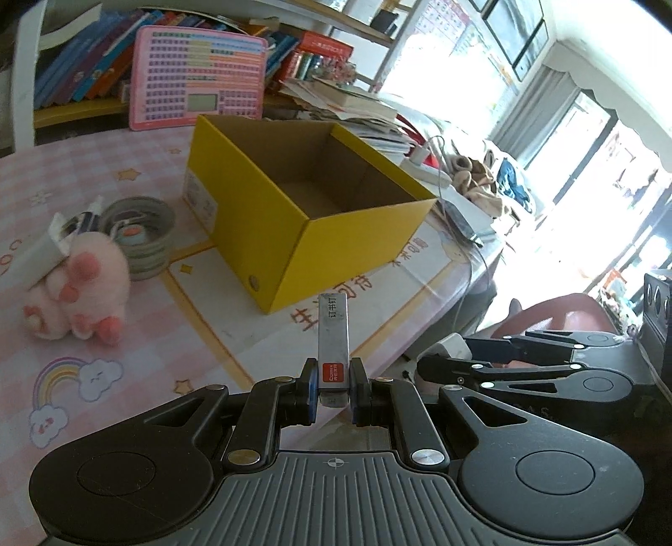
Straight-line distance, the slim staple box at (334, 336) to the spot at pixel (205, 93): 62 centimetres.
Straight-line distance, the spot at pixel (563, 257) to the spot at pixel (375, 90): 372 centimetres.
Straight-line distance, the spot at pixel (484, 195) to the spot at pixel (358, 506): 200 centimetres.
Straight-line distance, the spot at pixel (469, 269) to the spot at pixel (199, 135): 50 centimetres.
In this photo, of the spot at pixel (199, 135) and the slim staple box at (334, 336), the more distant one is the spot at pixel (199, 135).
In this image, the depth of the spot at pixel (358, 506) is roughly 5 centimetres.
